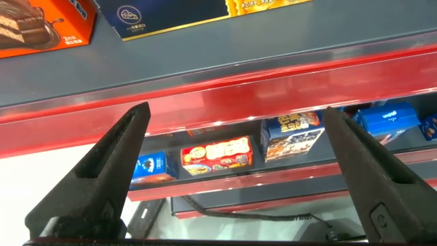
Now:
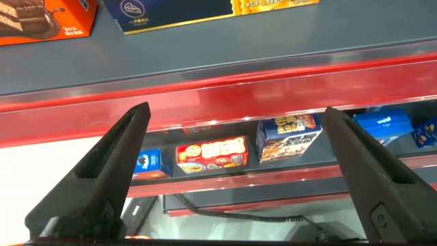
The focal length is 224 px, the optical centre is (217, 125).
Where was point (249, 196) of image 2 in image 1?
[257, 195]
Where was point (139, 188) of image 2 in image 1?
[146, 192]
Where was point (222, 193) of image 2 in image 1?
[230, 193]
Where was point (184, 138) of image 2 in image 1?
[189, 140]
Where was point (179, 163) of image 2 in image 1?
[184, 165]
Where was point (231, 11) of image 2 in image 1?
[226, 13]
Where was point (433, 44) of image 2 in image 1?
[433, 36]
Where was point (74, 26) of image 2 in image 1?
[74, 36]
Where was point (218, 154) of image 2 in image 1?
[223, 154]
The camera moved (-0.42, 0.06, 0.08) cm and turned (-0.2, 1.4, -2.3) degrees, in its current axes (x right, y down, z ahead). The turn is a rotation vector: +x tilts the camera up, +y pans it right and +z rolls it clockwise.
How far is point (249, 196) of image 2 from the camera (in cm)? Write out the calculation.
Same point in image 1: (257, 195)
Lens distortion: small
Corrected for the turn = (257, 195) rotated by (0.2, -1.4, 2.3) degrees = (249, 195)
Parallax in y = 195 - 196 = -1 px, too small to triangulate
Estimated depth ≈ 82.6 cm
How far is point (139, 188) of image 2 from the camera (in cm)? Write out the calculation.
Same point in image 1: (146, 192)
Lens distortion: small
Corrected for the turn = (146, 192) rotated by (0.2, -1.4, 2.3) degrees = (137, 189)
Parallax in x = 137 - 139 = -2 px, too small to triangulate
Estimated depth ≈ 51.7 cm
